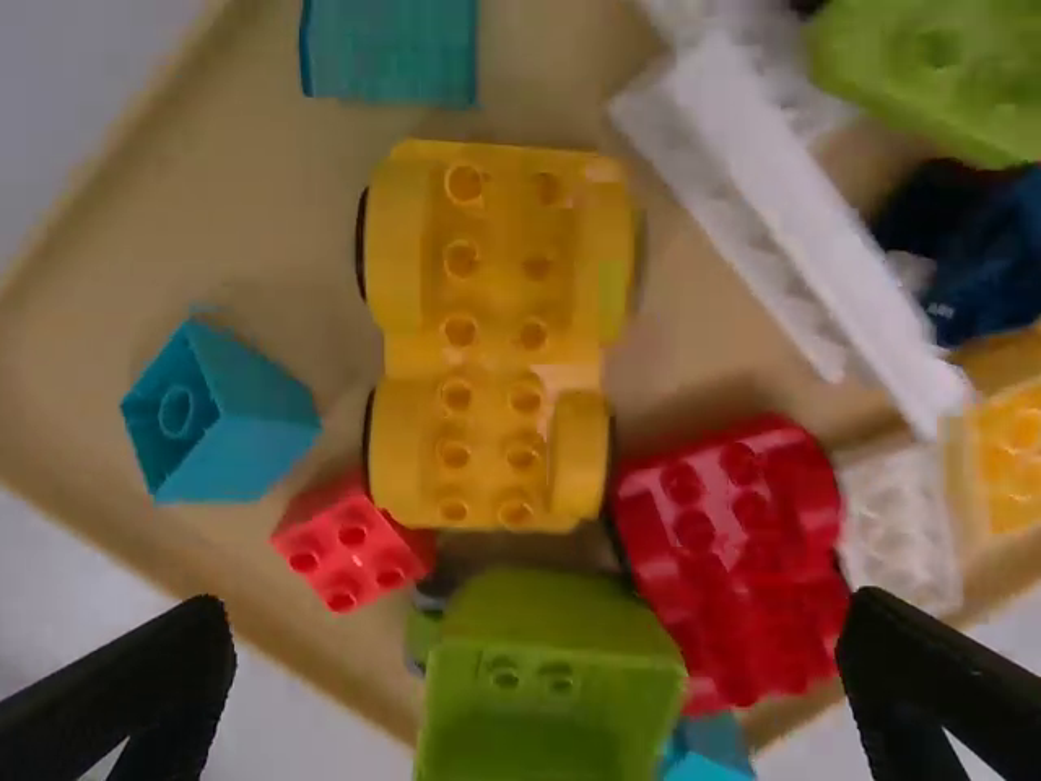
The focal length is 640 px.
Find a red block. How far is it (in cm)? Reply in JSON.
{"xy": [348, 549], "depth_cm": 16.9}
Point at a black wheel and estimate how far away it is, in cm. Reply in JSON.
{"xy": [363, 202], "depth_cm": 14.0}
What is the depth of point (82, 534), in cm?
17.5
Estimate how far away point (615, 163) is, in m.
0.136
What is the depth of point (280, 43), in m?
0.136
